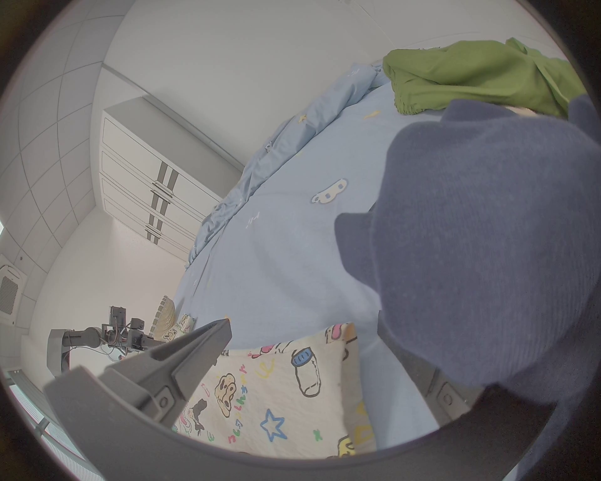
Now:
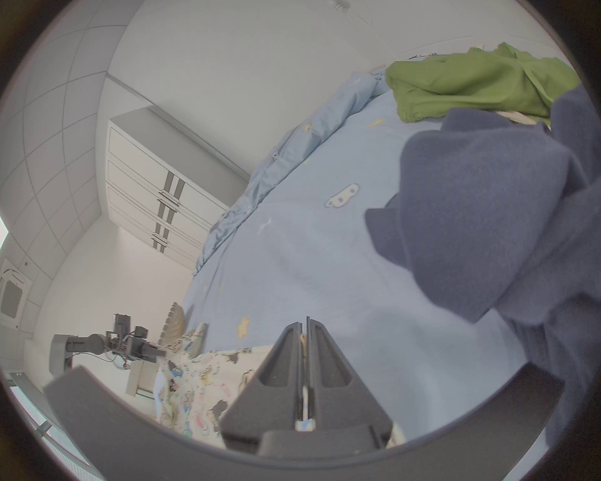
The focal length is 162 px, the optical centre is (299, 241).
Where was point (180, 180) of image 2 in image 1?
[174, 171]
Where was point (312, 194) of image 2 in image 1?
[300, 189]
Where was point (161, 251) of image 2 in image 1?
[155, 242]
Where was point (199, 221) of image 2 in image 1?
[193, 212]
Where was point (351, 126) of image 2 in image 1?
[347, 117]
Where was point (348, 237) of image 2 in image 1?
[331, 238]
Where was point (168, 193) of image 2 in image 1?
[162, 183]
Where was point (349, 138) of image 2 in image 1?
[343, 130]
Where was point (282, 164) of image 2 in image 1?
[275, 156]
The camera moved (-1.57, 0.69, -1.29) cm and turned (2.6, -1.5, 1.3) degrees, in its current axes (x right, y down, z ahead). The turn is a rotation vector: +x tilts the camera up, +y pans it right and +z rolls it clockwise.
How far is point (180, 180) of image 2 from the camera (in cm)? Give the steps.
In image 1: (174, 171)
Lens distortion: too large to triangulate
Depth by eye ≈ 114.0 cm
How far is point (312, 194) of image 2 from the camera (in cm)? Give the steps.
In image 1: (300, 189)
Lens distortion: small
Corrected for the turn = (300, 189) rotated by (-2.6, 1.5, -1.3) degrees = (303, 197)
Disparity in x = 303 − 312 = -9 px, too small to triangulate
Depth by eye ≈ 28.2 cm
